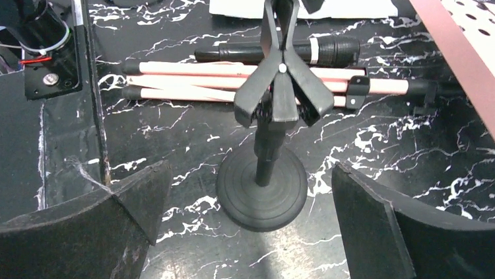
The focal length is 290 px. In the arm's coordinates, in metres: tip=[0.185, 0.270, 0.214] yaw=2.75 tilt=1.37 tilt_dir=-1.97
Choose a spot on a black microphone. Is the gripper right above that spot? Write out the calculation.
Black microphone: pixel (325, 51)
Spot straight below the gripper: (249, 234)
Offset right in the image ~ 0.102 m
Offset up in the image ~ 0.236 m
Image right, in the arm's axes = (cos(yaw), sin(yaw)) = (cos(2.75), sin(2.75)) = (-0.924, 0.382)
Image up, in the arm's axes = (-sin(yaw), cos(yaw)) = (-0.382, -0.924)
Move = offset right * image right + offset up * image up = 0.102 * (-0.924, 0.382) + 0.236 * (-0.382, -0.924) = (-0.184, -0.179) m
Goal = tip + move = (0.185, 0.270) + (-0.184, -0.179) = (0.001, 0.091) m
Distance to move = sqrt((-0.184)**2 + (-0.179)**2) = 0.257 m
Lined up (within 0.02 m)? 0.257 >= 0.02, so no
